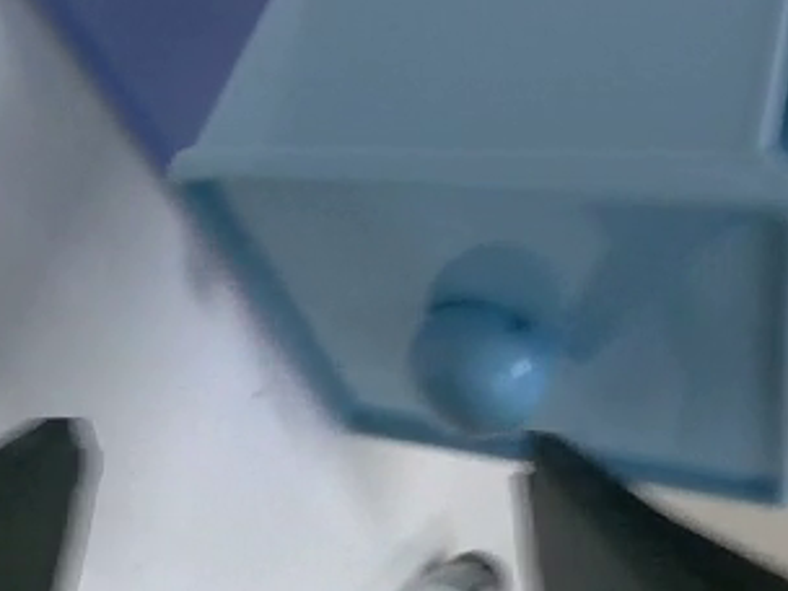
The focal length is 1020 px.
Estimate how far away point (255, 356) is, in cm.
31.2
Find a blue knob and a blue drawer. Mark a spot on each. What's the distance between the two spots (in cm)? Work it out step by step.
Blue knob: at (483, 364), depth ≈ 13.2 cm
Blue drawer: at (501, 169), depth ≈ 11.5 cm
Difference across the image ≈ 2.2 cm
Depth difference = 13.2 − 11.5 = 1.7 cm
Total distance = √(difference across the image² + depth difference²) = √(2.2² + 1.7²) = 2.8 cm
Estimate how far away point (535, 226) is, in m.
0.118
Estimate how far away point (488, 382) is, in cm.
13.2
